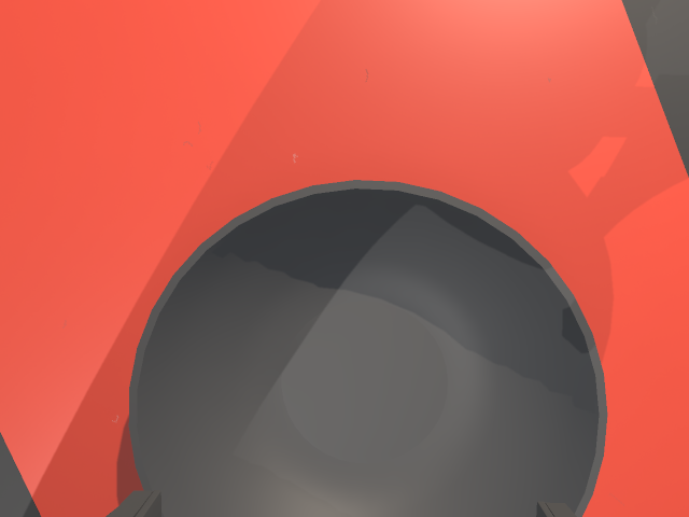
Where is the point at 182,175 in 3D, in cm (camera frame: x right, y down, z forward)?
(-7.1, -3.6, 24.2)

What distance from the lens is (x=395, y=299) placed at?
0.239 meters

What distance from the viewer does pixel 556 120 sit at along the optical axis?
235 mm

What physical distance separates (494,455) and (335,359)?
0.078m

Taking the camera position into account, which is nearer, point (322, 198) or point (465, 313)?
point (322, 198)

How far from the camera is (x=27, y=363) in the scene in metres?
0.252

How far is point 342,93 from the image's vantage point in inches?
9.32

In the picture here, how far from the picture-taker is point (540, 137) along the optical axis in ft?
0.773

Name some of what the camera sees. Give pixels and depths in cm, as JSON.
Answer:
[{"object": "bowl", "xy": [367, 366], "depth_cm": 24.3}]

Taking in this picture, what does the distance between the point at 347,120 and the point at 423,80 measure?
36 mm

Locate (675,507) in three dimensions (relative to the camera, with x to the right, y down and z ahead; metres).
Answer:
(0.148, 0.111, 0.248)

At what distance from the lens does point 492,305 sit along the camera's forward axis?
224 mm

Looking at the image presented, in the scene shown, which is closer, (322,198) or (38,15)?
(322,198)

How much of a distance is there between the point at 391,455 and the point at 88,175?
0.595 feet

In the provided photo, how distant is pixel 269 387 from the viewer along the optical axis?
9.62 inches

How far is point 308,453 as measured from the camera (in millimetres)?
247

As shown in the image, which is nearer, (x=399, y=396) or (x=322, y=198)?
(x=322, y=198)

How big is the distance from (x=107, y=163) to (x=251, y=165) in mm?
63
